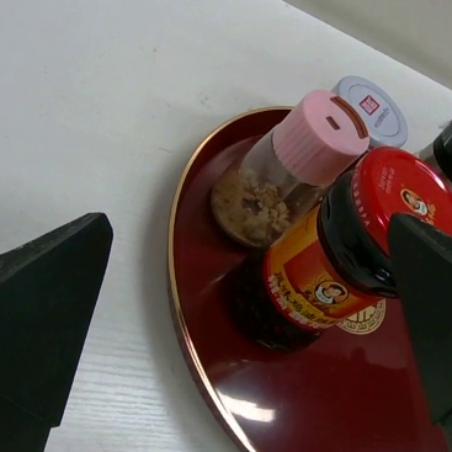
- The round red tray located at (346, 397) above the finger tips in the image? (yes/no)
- No.
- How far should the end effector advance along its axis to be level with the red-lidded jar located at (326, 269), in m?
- About 0.03 m.
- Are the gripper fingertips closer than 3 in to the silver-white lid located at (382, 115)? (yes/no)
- No.
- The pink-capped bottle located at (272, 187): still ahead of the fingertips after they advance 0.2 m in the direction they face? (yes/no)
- No.
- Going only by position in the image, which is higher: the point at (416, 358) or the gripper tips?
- The gripper tips.
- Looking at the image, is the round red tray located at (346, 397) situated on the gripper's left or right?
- Right.
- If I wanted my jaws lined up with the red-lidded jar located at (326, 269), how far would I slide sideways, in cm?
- Right by 4 cm.
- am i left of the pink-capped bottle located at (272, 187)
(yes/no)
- Yes.
